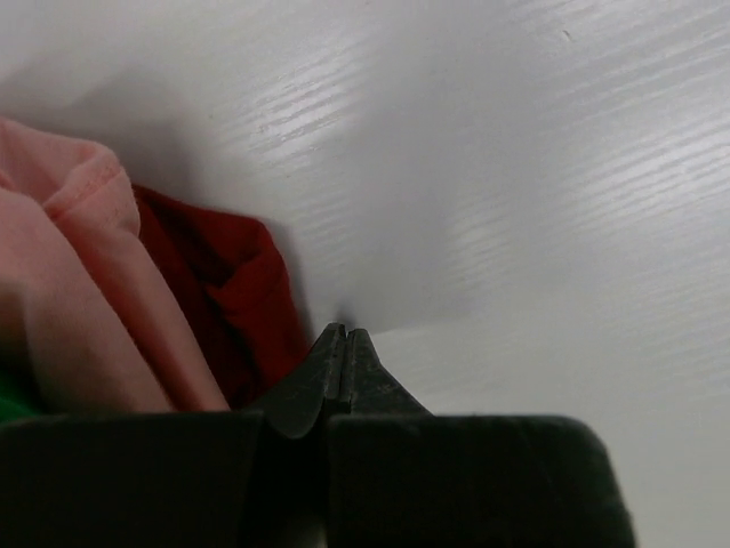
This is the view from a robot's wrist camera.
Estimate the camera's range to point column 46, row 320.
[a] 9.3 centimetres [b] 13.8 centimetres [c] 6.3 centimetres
[a] 9.3 centimetres
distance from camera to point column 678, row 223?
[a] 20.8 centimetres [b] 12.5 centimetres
[b] 12.5 centimetres
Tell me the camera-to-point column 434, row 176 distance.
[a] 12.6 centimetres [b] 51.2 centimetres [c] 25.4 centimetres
[a] 12.6 centimetres
